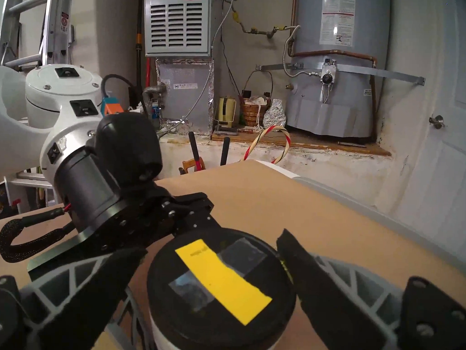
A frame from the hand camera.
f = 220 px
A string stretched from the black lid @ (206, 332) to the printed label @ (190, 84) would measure 56.3 inches.
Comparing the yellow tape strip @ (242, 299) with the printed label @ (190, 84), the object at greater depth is the printed label.
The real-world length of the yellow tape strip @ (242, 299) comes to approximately 1.8 inches.
